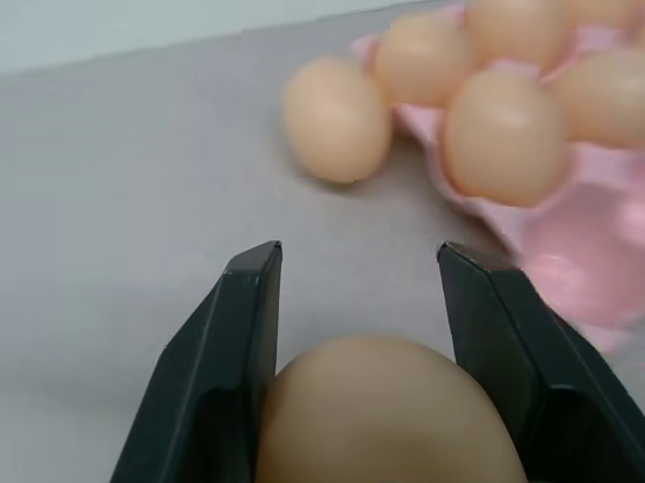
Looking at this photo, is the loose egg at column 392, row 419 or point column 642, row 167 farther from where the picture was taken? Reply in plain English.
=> Point column 642, row 167 is the more distant one.
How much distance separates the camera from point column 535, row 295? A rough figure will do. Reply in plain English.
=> Close to 74 mm.
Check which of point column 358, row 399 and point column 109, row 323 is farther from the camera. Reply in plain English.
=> Looks like point column 109, row 323.
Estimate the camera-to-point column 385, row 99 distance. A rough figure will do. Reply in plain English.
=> I'd say 169 mm.
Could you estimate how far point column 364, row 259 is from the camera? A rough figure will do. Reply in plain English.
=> About 159 mm.
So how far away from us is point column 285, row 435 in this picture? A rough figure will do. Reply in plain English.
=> I'd estimate 68 mm.
